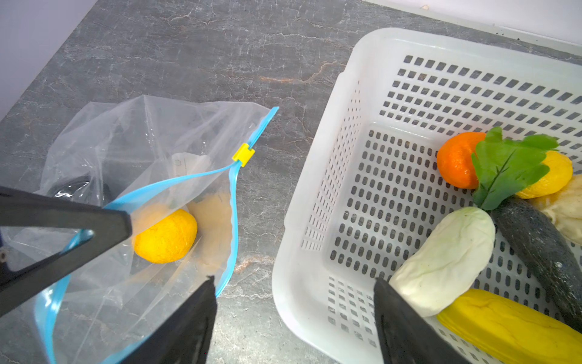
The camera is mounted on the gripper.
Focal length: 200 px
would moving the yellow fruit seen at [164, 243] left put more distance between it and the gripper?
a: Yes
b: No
a
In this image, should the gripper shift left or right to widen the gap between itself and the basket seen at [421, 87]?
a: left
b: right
a
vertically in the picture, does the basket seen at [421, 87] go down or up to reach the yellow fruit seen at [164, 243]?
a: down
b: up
a
